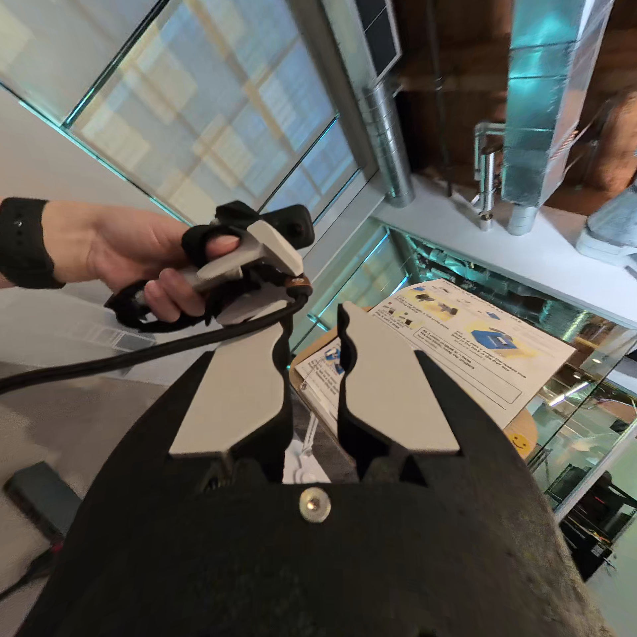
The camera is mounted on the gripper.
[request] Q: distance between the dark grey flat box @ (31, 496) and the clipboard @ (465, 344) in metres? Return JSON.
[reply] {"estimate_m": 0.53}
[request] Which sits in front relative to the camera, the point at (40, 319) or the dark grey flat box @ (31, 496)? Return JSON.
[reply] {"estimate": "dark grey flat box @ (31, 496)"}
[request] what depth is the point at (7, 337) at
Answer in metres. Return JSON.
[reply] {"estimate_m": 0.27}
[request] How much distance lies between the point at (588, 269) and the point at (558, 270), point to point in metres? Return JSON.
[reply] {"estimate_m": 0.19}
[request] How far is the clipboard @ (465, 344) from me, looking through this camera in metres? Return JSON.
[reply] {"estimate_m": 0.45}
